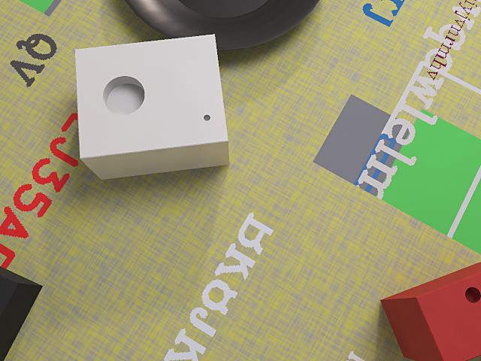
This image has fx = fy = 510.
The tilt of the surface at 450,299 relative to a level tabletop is 0 deg.
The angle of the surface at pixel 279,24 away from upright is 62 deg.
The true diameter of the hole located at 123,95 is 2.7 centimeters.
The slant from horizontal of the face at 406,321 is 90 deg.
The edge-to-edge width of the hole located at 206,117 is 0.4 centimeters.
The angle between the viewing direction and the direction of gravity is 14 deg.
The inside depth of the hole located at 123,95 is 1.1 centimeters.
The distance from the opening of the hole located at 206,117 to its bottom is 0.4 centimeters.
